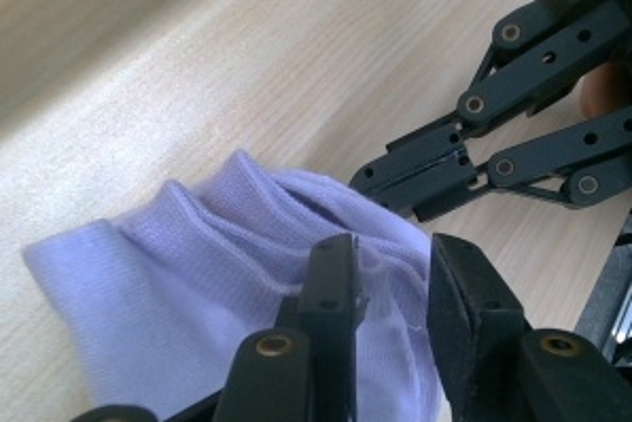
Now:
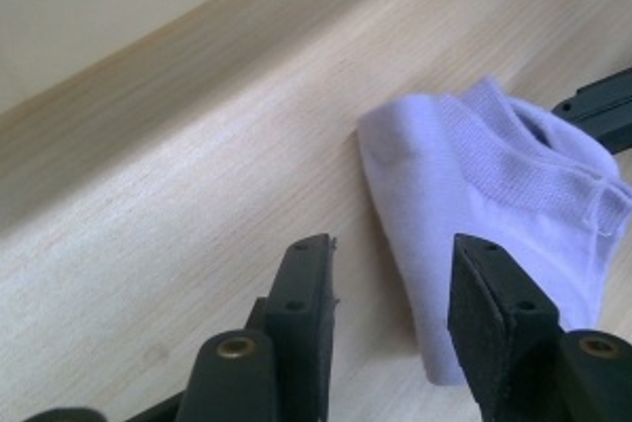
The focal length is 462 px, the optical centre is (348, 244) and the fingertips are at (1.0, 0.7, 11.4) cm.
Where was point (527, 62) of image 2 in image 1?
[339, 106]
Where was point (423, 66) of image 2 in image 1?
[205, 124]
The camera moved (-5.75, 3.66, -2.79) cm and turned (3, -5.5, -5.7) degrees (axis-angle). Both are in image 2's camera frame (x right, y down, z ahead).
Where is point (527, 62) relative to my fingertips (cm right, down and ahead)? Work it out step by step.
Match in image 1: (339, 106)
Lens distortion: small
Corrected for the turn = (339, 106) rotated by (-3, 5.5, 5.7) degrees = (396, 133)
Shift in x = 396 - 527 = -131 px
Pixels from centre = 396 - 348 = 48 px
Depth = (focal length × move right - pixels from centre × move ahead) / shift = (462 × (-5.75) - 48 × (-2.79)) / (-131) = (-2656.5 - (-133.92)) / (-131) = -2522.58 / (-131) = 19.3 cm
Right of the camera = (x - centre x) × depth / focal length = (527 - 348) × 19.3 / 462 = 7.5 cm
Down from the camera = (y - centre y) × depth / focal length = (62 - 244) × 19.3 / 462 = -7.6 cm
Offset = (right, down, depth) - fingertips = (7.5, -7.6, 19.3) - (1.0, 0.7, 11.4) = (6.5, -8.3, 7.9) cm
Would closing now pinch that exact spot? no
